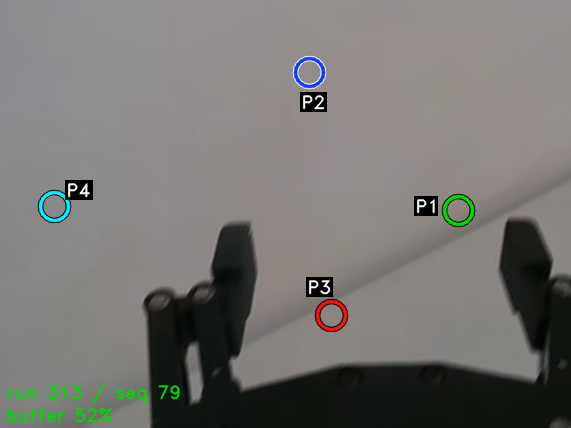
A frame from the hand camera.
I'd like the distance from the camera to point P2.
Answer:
~0.39m
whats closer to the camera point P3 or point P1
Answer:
Point P3
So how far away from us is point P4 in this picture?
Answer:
~0.37m
